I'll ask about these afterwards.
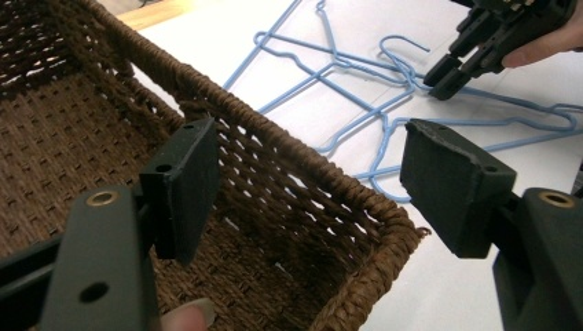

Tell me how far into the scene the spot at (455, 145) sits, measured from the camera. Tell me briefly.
Maybe 8.9 centimetres.
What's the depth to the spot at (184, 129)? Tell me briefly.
Looks like 10.3 centimetres.
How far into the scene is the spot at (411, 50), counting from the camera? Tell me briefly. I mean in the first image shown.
Somewhere near 41.4 centimetres.
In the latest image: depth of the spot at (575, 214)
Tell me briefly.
6.6 centimetres or so.
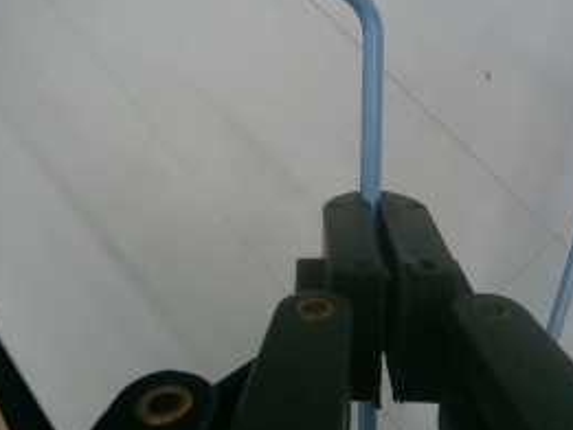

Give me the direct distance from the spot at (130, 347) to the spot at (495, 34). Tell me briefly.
20.2 centimetres
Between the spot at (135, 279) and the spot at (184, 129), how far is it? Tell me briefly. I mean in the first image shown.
I'd say 6.0 centimetres.
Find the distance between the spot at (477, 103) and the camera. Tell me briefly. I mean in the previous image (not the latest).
35.1 centimetres from the camera.
